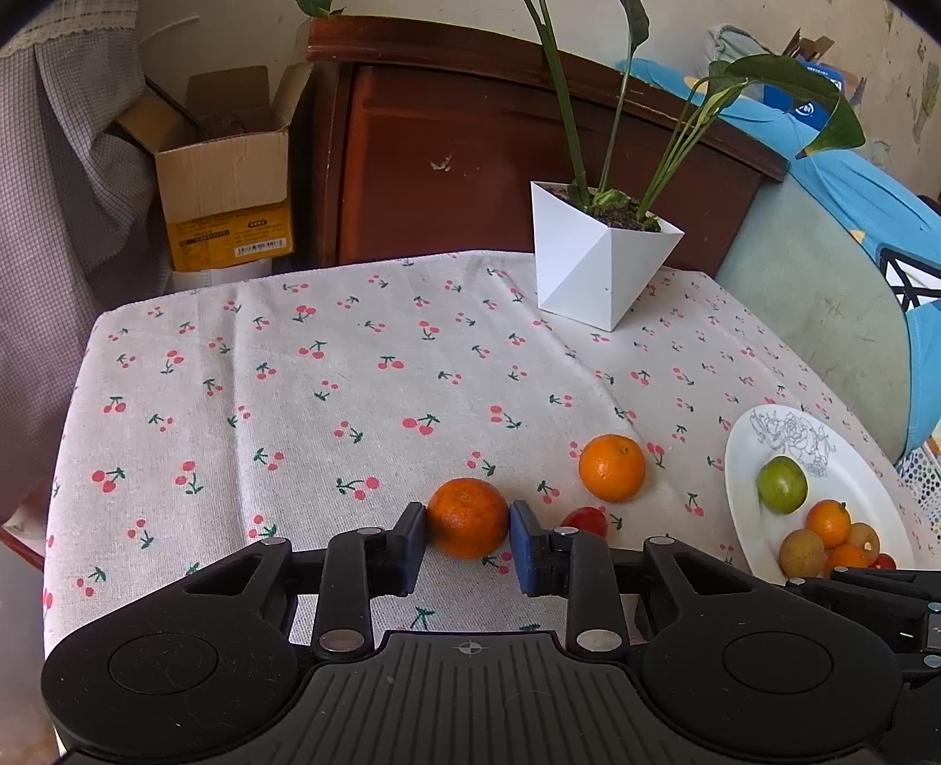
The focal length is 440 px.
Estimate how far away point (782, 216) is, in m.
0.38
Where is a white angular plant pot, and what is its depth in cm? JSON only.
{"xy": [600, 271], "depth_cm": 27.0}
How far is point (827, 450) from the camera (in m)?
0.25
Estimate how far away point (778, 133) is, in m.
0.35
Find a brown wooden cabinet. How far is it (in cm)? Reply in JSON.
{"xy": [447, 147], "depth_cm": 25.8}
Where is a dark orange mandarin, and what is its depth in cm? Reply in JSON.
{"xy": [468, 515], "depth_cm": 14.5}
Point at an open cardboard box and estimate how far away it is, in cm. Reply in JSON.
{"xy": [230, 195], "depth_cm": 31.7}
